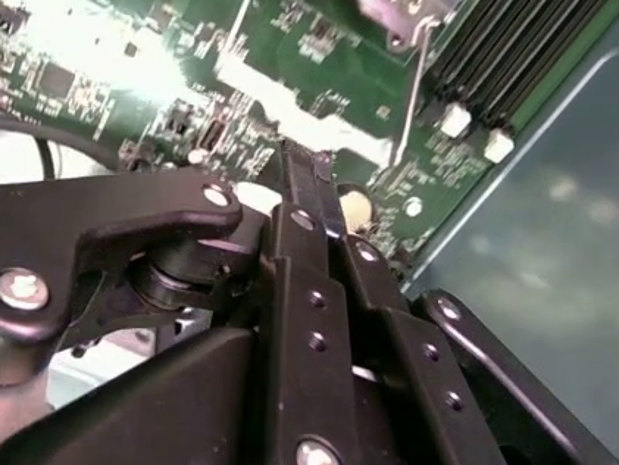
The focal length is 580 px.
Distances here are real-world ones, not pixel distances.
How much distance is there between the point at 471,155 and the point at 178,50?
12.1 cm

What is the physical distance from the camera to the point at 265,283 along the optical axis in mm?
100

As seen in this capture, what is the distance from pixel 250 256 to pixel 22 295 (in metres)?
0.053

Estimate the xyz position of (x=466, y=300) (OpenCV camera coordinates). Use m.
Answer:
(0.058, 0.025, 0.224)

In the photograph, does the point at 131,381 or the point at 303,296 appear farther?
the point at 303,296

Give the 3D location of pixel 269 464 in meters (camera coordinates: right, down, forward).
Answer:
(-0.004, 0.024, 0.061)

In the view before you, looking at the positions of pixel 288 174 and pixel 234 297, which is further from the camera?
pixel 288 174

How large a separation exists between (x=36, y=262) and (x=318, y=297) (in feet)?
0.145

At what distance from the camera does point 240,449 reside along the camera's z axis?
0.224 ft

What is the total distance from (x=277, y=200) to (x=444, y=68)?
10.6 cm

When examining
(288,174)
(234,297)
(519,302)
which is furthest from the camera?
(519,302)

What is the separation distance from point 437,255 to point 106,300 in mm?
176

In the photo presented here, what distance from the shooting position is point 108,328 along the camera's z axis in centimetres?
9.9

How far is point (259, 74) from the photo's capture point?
0.211 m

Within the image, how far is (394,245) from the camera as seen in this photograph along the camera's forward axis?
256 mm

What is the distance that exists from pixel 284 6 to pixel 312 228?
0.108 metres

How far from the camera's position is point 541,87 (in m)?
0.223

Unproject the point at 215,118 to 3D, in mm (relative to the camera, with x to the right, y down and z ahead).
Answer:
(-36, -43, 217)

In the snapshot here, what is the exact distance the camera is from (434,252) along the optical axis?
253 millimetres

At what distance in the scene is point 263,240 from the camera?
0.118 meters

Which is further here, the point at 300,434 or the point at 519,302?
the point at 519,302

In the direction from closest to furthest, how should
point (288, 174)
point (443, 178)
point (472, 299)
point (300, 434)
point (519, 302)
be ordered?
point (300, 434) → point (288, 174) → point (519, 302) → point (472, 299) → point (443, 178)

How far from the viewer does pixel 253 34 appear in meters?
0.203
